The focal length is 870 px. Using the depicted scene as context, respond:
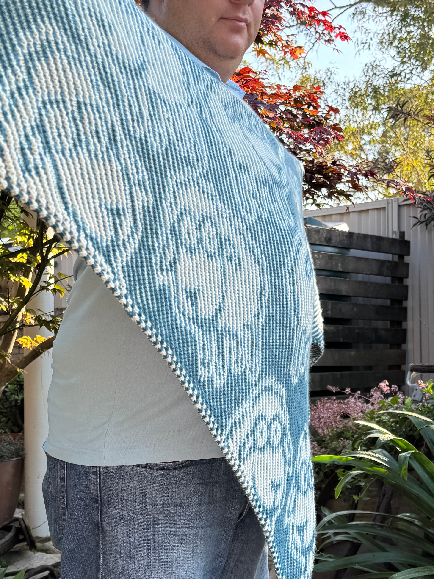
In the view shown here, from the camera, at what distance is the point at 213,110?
125 centimetres

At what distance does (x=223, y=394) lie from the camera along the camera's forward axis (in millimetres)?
1167

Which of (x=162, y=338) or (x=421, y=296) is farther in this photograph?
(x=421, y=296)

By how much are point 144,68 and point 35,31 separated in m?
0.20

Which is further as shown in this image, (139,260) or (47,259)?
(47,259)

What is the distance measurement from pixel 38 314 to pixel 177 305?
2.87 metres

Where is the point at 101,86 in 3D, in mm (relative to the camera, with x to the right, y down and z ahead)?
(-134, -235, 1012)

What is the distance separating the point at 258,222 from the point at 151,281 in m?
0.27

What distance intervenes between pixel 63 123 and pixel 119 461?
0.53 m

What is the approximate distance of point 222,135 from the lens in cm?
125

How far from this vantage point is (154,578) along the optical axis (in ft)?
4.12

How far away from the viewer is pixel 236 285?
120 cm

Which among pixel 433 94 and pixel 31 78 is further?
pixel 433 94

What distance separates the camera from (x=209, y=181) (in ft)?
3.89

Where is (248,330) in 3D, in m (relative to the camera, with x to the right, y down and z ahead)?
(0.04, 0.06, 1.23)

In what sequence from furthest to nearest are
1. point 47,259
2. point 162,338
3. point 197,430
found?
1. point 47,259
2. point 197,430
3. point 162,338

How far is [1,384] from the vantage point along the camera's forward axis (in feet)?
10.8

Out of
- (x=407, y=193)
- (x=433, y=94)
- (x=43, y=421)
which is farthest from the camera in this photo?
(x=433, y=94)

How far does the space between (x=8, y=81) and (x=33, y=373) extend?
366cm

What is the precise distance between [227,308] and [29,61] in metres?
0.43

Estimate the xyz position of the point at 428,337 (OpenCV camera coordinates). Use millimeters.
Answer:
(1796, 407, 7391)

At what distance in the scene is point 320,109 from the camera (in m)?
4.13

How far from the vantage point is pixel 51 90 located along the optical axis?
936 millimetres
